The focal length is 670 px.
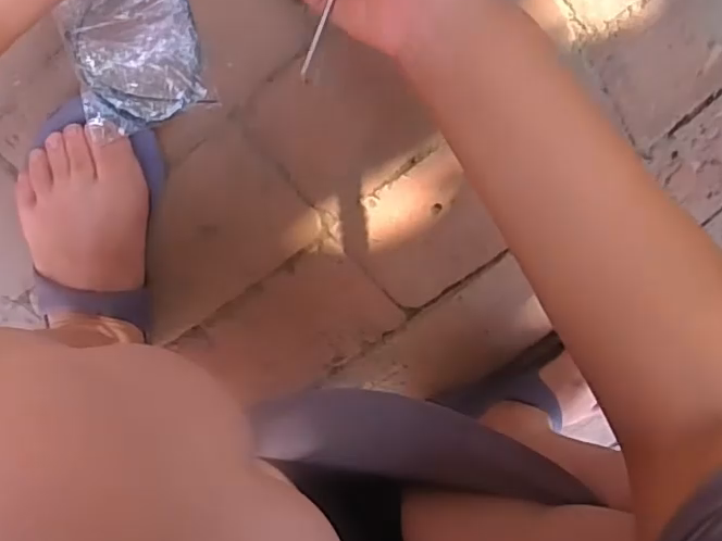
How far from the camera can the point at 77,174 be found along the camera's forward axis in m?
0.414

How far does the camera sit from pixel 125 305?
0.441 metres

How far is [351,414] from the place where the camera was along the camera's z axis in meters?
0.386

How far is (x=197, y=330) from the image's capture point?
559mm

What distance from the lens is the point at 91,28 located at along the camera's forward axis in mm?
371

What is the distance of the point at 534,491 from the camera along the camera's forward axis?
0.405m
